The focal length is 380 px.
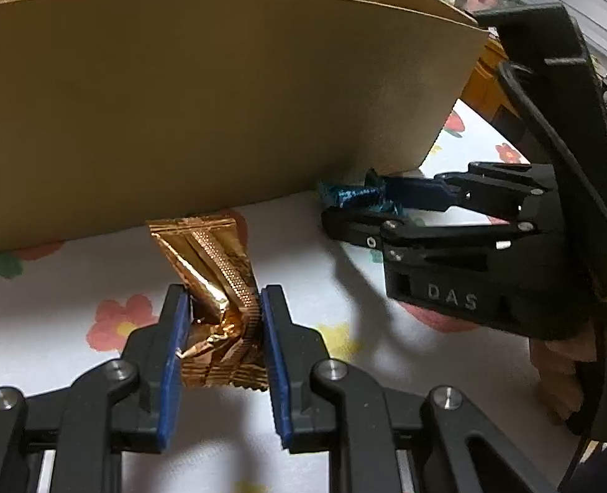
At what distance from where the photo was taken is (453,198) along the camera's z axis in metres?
0.20

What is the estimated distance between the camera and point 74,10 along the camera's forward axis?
81 millimetres

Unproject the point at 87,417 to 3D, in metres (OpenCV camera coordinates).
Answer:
(-0.040, 0.036, 0.061)

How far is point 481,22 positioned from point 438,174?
0.409ft

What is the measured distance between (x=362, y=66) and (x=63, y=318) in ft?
0.59

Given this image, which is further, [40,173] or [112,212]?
[112,212]

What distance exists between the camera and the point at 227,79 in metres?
0.13

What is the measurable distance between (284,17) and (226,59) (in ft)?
0.09

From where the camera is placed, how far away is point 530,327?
111 mm

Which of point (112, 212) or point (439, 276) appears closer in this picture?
point (439, 276)

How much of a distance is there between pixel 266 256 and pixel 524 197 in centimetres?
13.8

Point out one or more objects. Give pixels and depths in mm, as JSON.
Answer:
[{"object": "gold wrapper", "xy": [212, 277], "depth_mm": 118}, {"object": "cardboard box", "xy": [168, 97], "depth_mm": 128}]

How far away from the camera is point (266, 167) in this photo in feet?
0.63

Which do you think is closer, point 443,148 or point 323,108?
point 323,108

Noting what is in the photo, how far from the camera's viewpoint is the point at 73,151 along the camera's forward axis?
12.3cm

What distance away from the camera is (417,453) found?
0.245 feet

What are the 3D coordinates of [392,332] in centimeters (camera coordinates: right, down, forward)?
(4.6, 4.4, 18.8)

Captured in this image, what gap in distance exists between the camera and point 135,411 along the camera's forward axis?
0.07 metres
